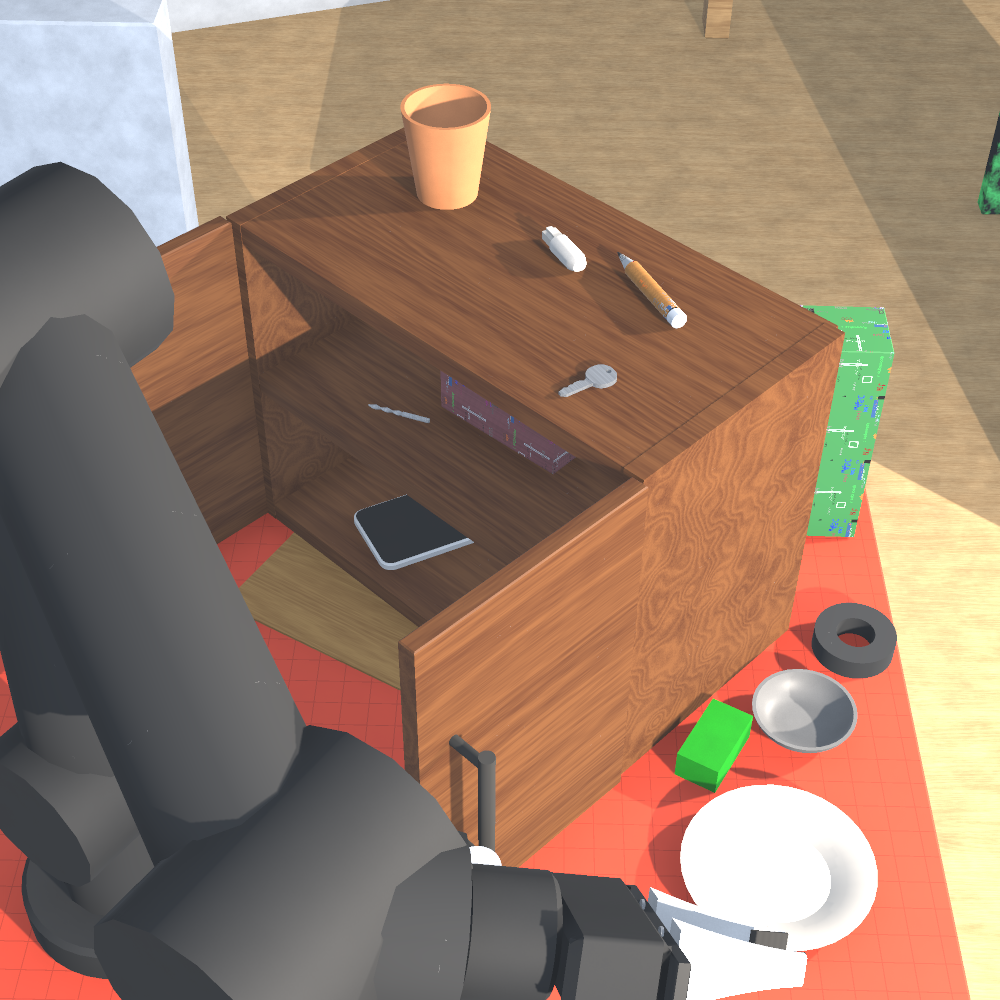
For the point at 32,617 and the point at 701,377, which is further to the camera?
the point at 701,377

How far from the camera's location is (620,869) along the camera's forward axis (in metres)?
1.193

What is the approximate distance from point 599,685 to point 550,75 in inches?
108.66

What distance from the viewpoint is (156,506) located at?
2.365 ft

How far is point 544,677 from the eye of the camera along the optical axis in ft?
3.487

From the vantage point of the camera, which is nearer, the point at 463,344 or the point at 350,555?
the point at 463,344

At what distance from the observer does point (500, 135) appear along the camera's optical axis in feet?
11.406

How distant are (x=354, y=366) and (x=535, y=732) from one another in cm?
40.0

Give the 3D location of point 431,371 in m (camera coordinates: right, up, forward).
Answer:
(-0.057, 0.107, 1.350)

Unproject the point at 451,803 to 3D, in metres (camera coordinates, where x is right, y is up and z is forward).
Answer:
(-0.032, -0.198, 1.058)

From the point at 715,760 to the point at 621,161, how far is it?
235.4 cm

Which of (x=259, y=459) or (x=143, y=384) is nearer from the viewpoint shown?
(x=143, y=384)

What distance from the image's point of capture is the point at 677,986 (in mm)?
657

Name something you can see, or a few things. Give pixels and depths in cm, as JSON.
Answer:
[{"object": "plug", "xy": [564, 249], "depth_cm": 120.0}, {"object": "key", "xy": [593, 379], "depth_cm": 110.5}]

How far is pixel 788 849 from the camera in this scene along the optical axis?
1202 mm

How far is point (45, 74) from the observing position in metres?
2.340

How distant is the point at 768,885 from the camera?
1.180m

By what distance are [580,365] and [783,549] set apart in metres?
0.257
